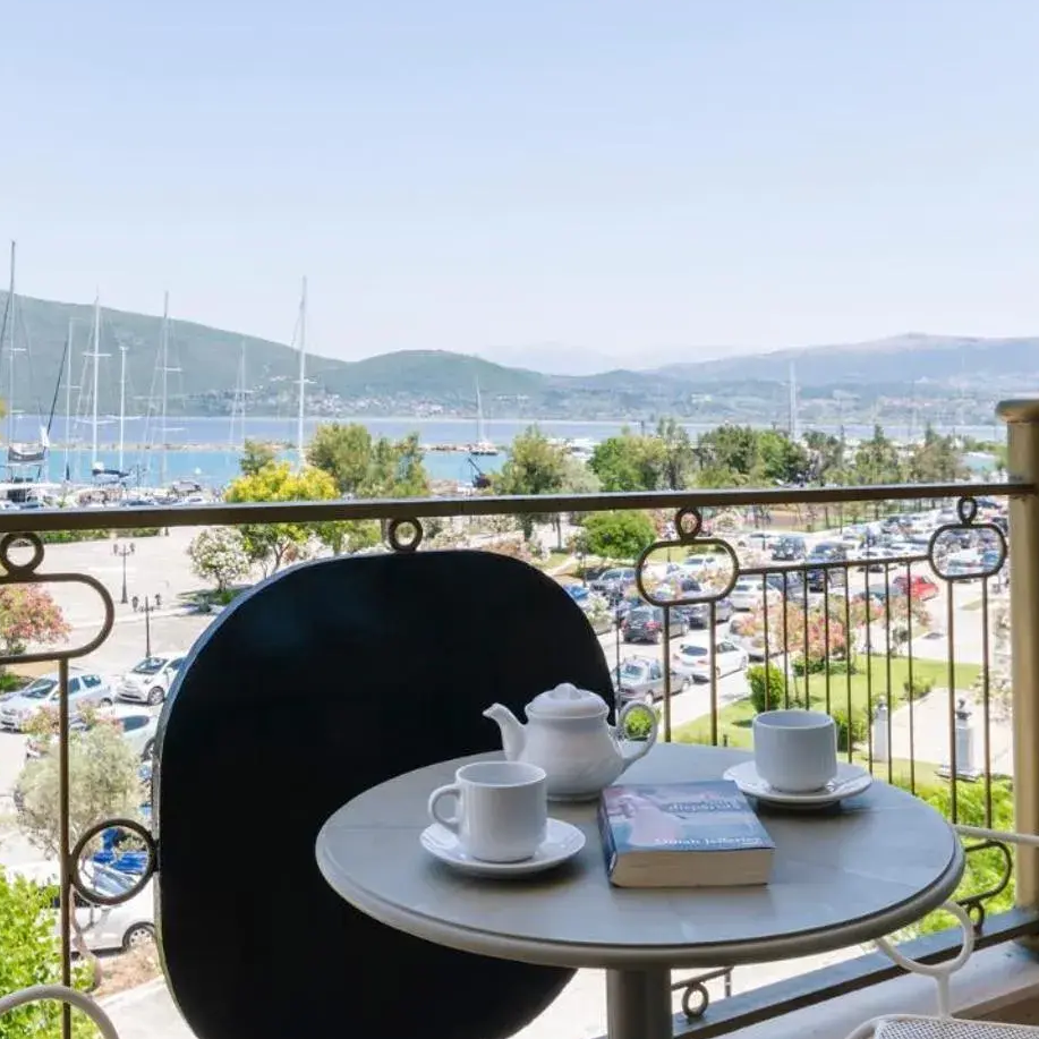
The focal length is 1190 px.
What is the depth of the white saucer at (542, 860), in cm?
106.2
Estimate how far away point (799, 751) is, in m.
1.225
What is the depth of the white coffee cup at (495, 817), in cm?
104.4
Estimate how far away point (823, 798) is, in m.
1.235
